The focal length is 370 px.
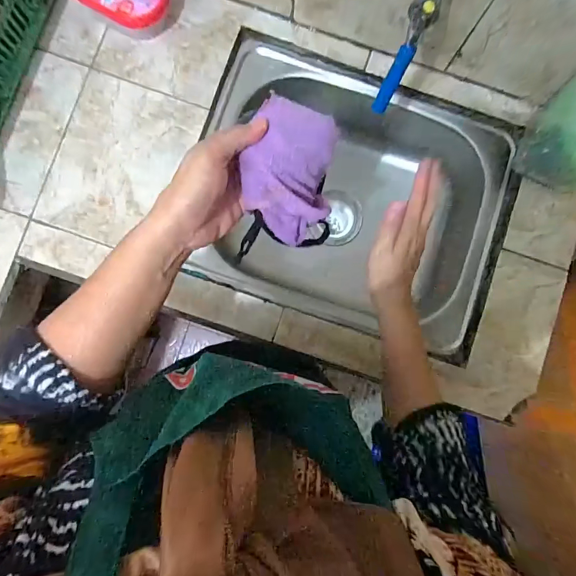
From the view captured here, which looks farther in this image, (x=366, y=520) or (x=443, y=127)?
(x=443, y=127)

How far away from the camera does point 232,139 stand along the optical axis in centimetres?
29.4

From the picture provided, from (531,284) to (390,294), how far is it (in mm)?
296

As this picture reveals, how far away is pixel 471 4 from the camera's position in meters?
0.46

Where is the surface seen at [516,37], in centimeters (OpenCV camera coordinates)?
(30.0, -32.8, 48.1)

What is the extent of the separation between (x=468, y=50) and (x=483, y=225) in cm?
25.4

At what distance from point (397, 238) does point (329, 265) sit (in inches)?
13.23

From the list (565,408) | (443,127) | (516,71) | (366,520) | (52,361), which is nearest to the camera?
(366,520)

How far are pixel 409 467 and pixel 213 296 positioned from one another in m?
0.34

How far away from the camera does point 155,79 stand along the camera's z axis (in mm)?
566

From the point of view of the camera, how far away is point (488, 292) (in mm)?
567

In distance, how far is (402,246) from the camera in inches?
15.71

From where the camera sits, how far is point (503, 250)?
1.851 feet

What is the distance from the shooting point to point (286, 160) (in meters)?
0.32

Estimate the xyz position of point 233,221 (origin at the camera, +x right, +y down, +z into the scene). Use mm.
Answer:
(-51, -62, 344)

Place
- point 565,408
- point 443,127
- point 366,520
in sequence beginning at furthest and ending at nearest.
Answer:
point 565,408 → point 443,127 → point 366,520

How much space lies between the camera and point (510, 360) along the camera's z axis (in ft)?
1.83

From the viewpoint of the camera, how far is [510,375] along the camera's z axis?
556mm

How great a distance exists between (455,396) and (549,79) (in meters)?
0.48

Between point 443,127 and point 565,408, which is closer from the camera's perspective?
point 443,127

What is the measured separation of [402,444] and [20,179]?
0.64m

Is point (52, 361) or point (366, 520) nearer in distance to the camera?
point (366, 520)

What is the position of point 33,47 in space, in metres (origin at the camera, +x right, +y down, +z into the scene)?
(-0.384, -0.363, 0.552)
